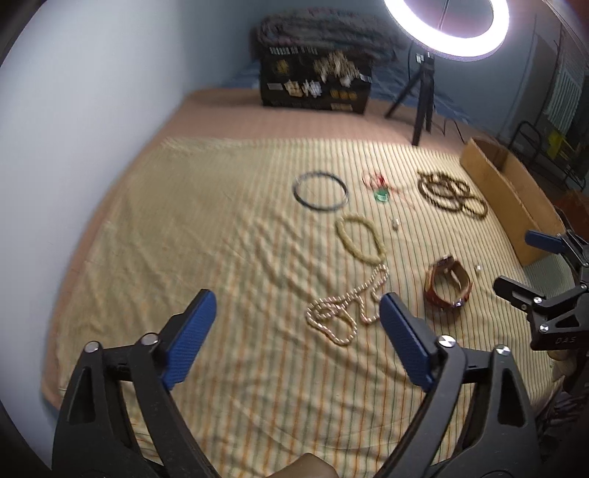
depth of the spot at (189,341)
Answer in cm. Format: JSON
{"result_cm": 7.3}
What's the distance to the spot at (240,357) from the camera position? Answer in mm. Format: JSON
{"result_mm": 166}
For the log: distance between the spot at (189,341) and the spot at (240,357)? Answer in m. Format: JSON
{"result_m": 0.112}
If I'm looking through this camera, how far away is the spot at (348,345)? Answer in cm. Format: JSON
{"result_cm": 17.6}
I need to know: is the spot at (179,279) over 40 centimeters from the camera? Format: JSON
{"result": false}
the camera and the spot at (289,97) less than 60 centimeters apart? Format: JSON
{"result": true}
